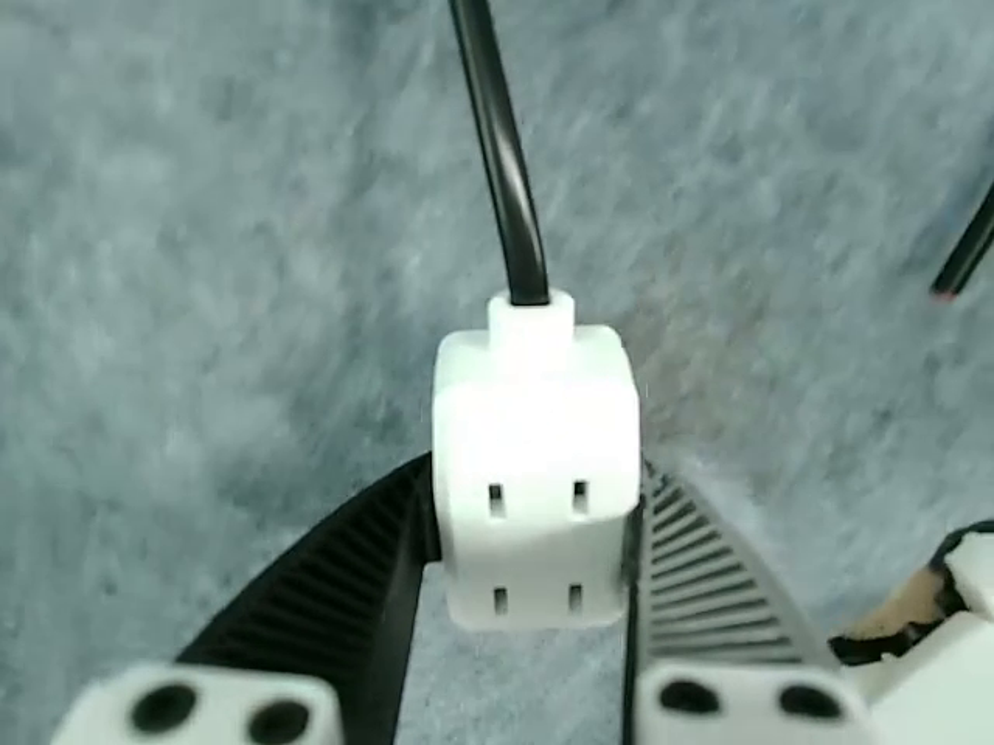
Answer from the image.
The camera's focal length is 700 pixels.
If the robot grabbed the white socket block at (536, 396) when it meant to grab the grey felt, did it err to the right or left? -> right
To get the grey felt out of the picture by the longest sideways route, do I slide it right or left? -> right
